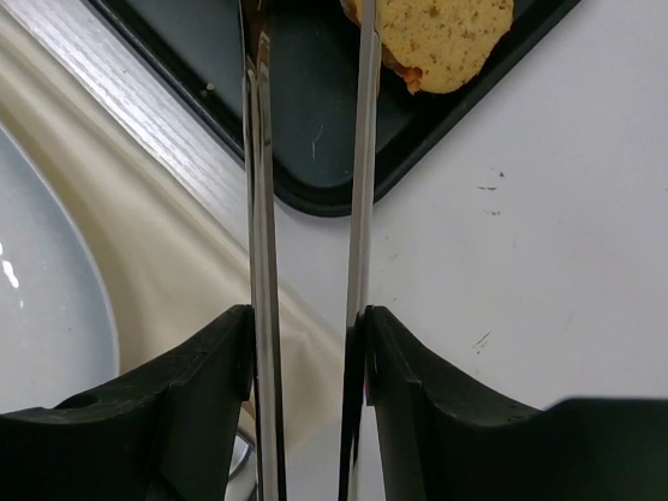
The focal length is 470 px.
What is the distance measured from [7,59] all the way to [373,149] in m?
0.175

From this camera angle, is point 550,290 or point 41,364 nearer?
point 41,364

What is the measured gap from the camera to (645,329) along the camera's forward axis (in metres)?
0.286

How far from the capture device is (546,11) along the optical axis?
252 mm

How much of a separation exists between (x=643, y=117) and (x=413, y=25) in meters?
0.162

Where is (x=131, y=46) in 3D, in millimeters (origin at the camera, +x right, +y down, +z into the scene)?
(-99, -100, 228)

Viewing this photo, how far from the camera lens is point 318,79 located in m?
0.246

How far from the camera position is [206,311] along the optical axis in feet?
0.752

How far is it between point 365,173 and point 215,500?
0.572 ft

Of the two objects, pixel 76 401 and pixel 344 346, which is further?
pixel 344 346

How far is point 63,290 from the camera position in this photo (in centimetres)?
20.5

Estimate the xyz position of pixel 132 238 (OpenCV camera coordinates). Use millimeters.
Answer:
(-94, -6, 219)

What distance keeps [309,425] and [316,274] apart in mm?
76

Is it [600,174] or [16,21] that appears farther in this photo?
[600,174]

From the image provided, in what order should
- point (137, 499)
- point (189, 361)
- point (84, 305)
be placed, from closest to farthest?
point (137, 499)
point (189, 361)
point (84, 305)

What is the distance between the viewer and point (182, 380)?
86 millimetres

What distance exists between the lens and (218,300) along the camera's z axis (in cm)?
22.9

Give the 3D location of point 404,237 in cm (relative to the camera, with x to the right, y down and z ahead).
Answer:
(3.8, -0.7, 25.6)

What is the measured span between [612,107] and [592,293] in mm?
110

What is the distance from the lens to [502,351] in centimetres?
26.8

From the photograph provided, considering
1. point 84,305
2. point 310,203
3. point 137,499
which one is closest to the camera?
point 137,499

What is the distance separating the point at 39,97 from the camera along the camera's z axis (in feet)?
0.687

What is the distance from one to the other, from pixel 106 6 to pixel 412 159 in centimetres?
16.0
